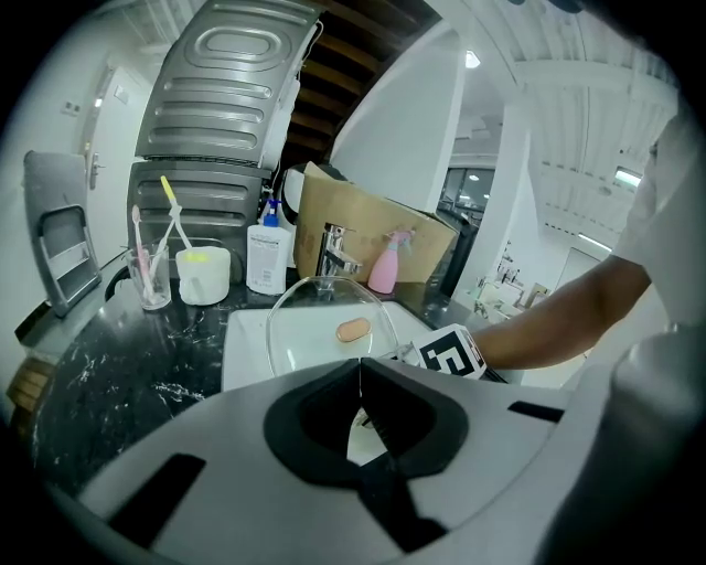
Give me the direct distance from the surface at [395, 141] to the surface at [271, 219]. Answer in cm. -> 126 cm
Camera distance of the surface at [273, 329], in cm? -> 30 cm
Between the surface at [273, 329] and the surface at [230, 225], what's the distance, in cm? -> 45 cm
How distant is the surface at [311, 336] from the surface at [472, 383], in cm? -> 30 cm
